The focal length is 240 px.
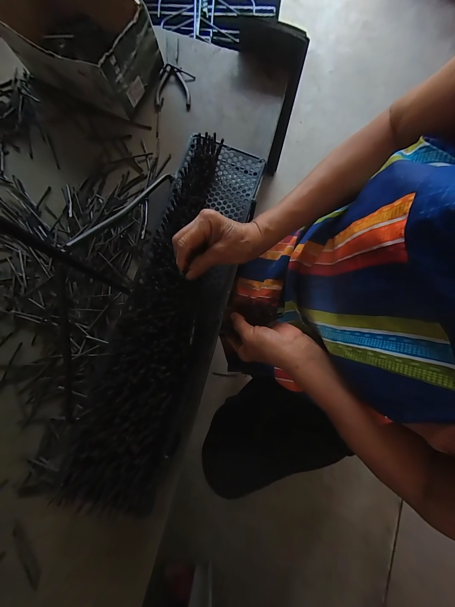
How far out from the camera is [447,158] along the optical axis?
19.2 cm

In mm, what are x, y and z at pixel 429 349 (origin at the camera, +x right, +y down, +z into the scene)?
(161, 37, 187)

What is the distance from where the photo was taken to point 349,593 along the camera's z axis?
846 mm

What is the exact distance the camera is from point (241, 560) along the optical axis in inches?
37.00

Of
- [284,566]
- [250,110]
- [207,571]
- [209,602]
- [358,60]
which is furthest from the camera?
[358,60]

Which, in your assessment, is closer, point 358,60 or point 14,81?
point 14,81

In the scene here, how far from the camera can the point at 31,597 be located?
0.372 m

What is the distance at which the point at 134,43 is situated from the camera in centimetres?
45.5

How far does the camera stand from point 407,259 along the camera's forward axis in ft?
0.564

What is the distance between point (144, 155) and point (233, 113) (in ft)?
0.732

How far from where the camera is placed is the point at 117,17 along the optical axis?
1.624 feet

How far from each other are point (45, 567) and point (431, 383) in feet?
2.025

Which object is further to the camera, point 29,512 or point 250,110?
point 250,110

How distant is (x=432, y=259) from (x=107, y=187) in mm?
580

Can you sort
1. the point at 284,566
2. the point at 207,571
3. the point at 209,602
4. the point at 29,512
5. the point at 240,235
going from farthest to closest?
1. the point at 284,566
2. the point at 207,571
3. the point at 209,602
4. the point at 29,512
5. the point at 240,235

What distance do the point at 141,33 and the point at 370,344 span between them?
2.232 feet

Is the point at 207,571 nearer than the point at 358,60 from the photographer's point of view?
Yes

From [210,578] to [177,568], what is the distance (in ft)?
0.402

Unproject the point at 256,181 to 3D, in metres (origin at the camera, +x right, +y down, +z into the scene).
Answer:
(0.052, -0.219, 0.423)

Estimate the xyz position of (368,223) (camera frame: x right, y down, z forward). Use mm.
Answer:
(131, -74, 218)

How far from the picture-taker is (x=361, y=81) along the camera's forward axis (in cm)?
124.1

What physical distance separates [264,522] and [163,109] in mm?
1512

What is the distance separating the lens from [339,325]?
29.0 cm
